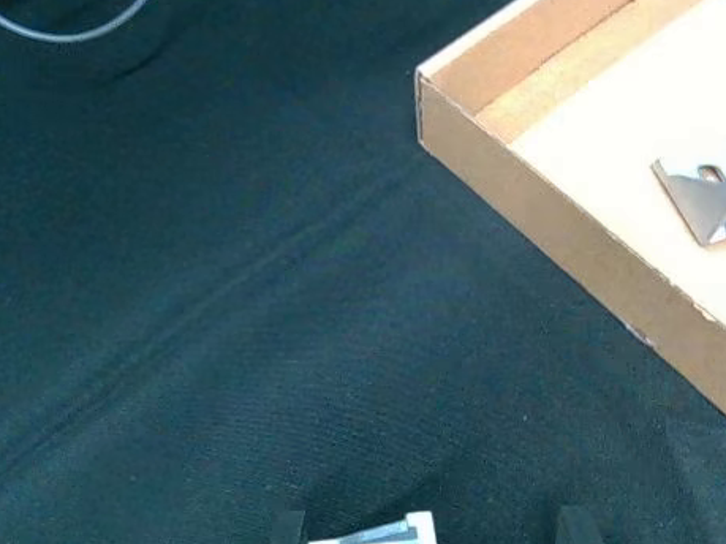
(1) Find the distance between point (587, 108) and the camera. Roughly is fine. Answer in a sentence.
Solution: The estimated depth of point (587, 108) from the camera is 265 millimetres.
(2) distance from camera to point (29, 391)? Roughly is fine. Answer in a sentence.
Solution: The distance between the lens and point (29, 391) is 224 millimetres.
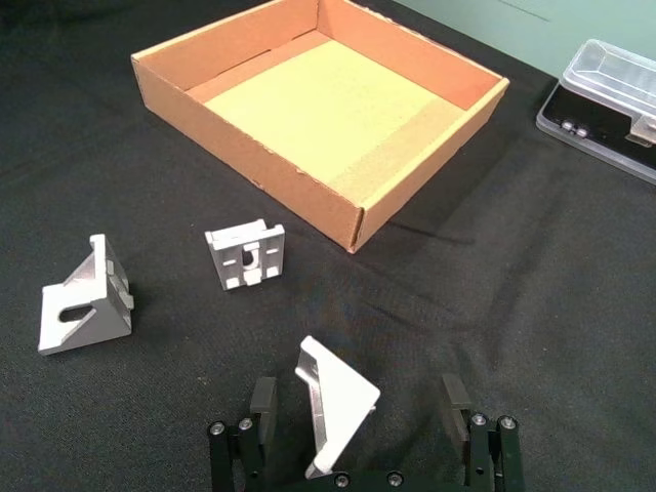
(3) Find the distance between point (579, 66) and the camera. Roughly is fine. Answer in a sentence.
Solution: The estimated depth of point (579, 66) from the camera is 326 millimetres.
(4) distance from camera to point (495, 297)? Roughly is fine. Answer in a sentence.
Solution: The distance between the lens and point (495, 297) is 243 millimetres.
